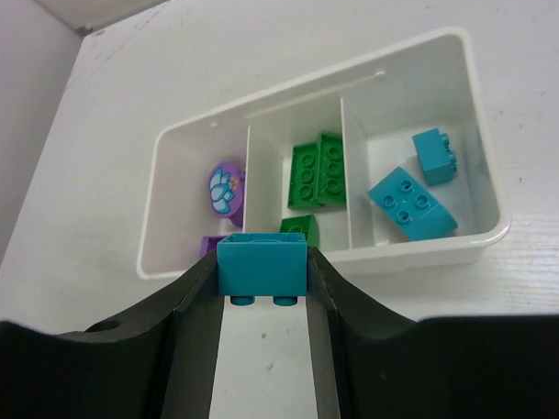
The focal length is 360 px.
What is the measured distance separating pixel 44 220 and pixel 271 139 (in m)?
0.442

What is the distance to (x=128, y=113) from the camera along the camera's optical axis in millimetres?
548

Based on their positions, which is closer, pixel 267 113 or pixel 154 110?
pixel 267 113

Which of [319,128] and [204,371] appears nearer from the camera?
[204,371]

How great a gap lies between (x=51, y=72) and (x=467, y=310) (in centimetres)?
84.4

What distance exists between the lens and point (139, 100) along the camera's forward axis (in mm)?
544

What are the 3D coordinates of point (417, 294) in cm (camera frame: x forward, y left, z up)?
(27.3, -10.4, -6.4)

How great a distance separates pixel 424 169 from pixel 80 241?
460 mm

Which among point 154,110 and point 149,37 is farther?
point 149,37

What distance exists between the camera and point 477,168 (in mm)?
228

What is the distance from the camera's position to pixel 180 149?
35.2 cm

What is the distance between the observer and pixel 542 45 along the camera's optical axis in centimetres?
28.4

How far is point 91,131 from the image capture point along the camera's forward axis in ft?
1.927

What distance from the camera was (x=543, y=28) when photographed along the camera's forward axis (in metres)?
0.287

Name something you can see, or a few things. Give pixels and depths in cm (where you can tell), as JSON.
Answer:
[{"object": "small teal plastic brick", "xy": [262, 264], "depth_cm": 12.7}, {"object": "purple brick", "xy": [212, 246]}]

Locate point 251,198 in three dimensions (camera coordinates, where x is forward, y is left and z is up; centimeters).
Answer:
(29.9, 2.3, 0.9)

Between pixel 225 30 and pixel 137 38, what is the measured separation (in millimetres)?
209

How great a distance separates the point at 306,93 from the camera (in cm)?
27.9
